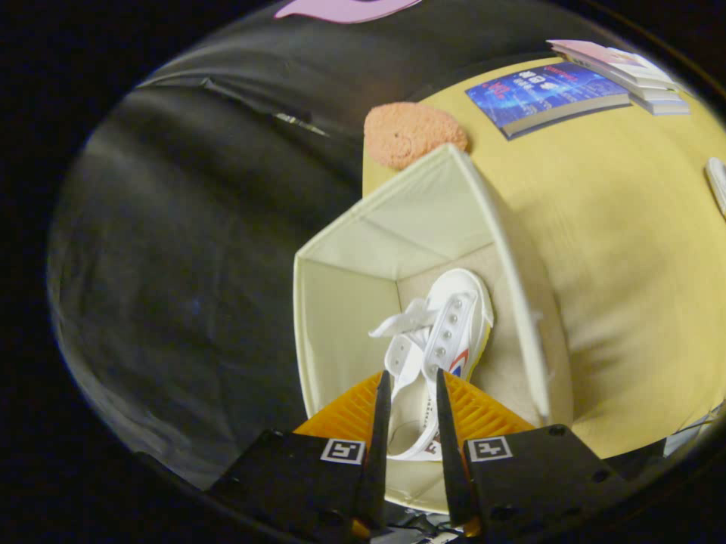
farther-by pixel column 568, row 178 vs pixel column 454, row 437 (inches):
5.1
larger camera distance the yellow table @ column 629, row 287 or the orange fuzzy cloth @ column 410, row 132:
orange fuzzy cloth
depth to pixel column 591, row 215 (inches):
6.8
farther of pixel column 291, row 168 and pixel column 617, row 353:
pixel column 291, row 168
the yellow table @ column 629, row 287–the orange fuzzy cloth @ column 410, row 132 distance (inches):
13.6
